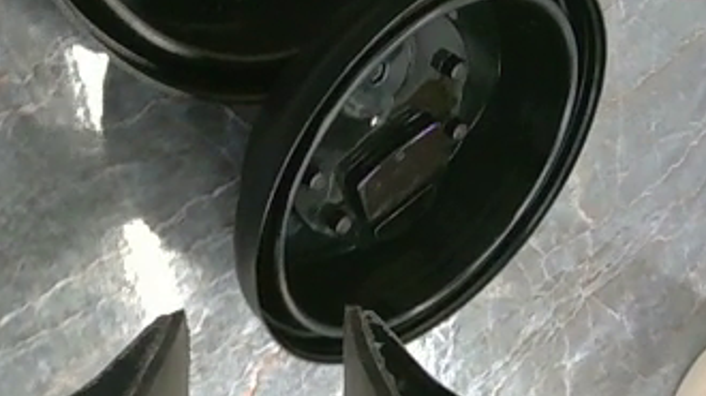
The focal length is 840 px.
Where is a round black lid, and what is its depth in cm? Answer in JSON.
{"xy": [411, 159], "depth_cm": 17.7}
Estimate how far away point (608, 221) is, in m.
0.250
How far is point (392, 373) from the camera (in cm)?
11.3
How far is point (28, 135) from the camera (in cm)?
15.4
